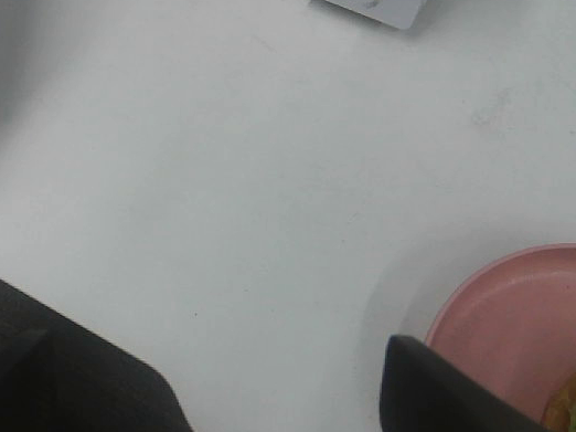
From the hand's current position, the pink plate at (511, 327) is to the right.
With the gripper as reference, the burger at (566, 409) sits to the right.
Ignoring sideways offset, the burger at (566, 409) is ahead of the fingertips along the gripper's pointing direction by 152 mm.
